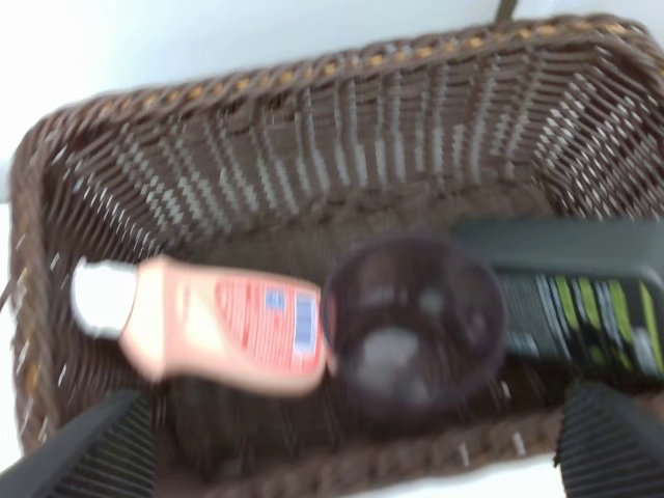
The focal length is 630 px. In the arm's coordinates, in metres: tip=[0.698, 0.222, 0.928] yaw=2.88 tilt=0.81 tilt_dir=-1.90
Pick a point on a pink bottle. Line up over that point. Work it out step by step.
Pink bottle: at (241, 329)
Spot straight below the gripper: (324, 457)
Offset right in the image ~ -0.034 m
Offset up in the image ~ 0.057 m
Image right, in the arm's axes = (cos(yaw), sin(yaw)) = (cos(2.88), sin(2.88)) = (-0.966, 0.259)
Image up, in the arm's axes = (-sin(yaw), cos(yaw)) = (-0.259, -0.966)
Move = offset right * image right + offset up * image up = -0.034 * (-0.966, 0.259) + 0.057 * (-0.259, -0.966) = (0.018, -0.064) m
Target = tip + move = (0.698, 0.222) + (0.018, -0.064) = (0.716, 0.158) m
Distance to move = sqrt(0.018**2 + (-0.064)**2) = 0.066 m
Already lined up (within 0.02 m)? 0.066 >= 0.02, so no
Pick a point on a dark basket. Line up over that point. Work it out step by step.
Dark basket: at (273, 168)
Spot straight below the gripper: (324, 457)
Offset right in the image ~ -0.023 m
Offset up in the image ~ 0.147 m
Image right, in the arm's axes = (cos(yaw), sin(yaw)) = (cos(2.88), sin(2.88)) = (-0.966, 0.259)
Image up, in the arm's axes = (-sin(yaw), cos(yaw)) = (-0.259, -0.966)
Move = offset right * image right + offset up * image up = -0.023 * (-0.966, 0.259) + 0.147 * (-0.259, -0.966) = (-0.016, -0.148) m
Target = tip + move = (0.698, 0.222) + (-0.016, -0.148) = (0.682, 0.074) m
Distance to move = sqrt((-0.016)**2 + (-0.148)**2) = 0.149 m
Already lined up (within 0.02 m)? 0.149 >= 0.02, so no
